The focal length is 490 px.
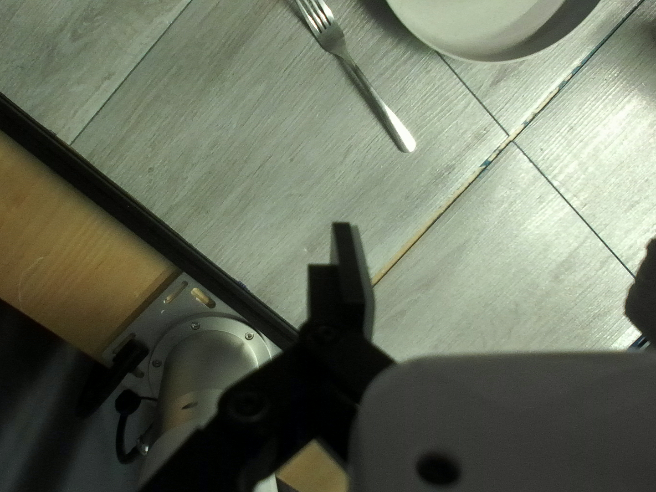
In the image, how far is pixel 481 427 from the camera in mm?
71

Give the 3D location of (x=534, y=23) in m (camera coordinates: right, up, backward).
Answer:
(0.195, 0.211, -0.478)

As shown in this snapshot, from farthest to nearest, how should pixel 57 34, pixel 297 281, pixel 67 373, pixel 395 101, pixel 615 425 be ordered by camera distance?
pixel 67 373 > pixel 297 281 > pixel 395 101 > pixel 57 34 > pixel 615 425

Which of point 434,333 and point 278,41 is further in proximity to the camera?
point 434,333

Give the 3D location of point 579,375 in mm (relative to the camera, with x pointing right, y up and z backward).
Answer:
(39, -20, -79)

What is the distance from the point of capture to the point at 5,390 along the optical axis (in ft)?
2.17

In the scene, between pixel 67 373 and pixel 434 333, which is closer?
pixel 434 333

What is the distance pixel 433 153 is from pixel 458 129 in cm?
3.3

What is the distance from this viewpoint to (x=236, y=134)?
452 mm

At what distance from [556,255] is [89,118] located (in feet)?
1.63

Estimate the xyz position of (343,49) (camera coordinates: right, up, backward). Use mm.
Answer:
(14, 179, -449)

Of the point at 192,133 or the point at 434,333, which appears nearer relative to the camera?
the point at 192,133

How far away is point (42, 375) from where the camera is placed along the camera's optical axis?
74.3 centimetres

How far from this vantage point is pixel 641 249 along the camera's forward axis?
1.901 feet

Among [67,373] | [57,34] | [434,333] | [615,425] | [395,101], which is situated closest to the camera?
[615,425]

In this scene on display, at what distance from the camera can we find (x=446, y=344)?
0.56 metres

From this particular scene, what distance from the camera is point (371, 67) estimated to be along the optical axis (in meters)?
0.46

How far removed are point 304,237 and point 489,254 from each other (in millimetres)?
204

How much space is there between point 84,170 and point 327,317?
385 millimetres

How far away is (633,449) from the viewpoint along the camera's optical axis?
0.225ft

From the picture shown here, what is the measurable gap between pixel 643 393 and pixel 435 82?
44.2 cm

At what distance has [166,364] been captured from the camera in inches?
19.20

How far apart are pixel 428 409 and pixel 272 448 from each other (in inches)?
1.48
